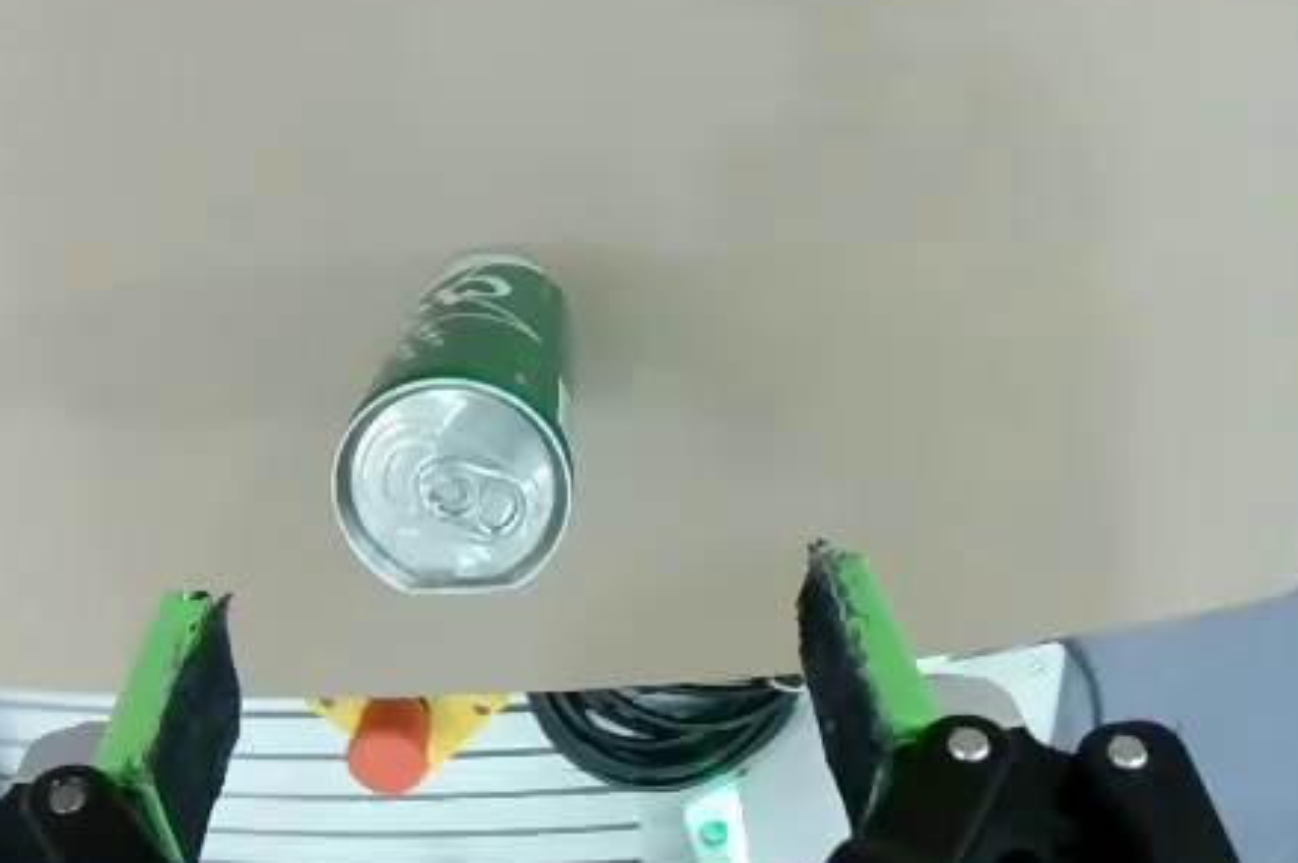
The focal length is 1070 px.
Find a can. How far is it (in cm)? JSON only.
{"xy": [456, 444], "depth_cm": 22.4}
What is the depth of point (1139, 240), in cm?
34.1
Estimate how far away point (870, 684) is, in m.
0.111
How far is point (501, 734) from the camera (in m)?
0.553
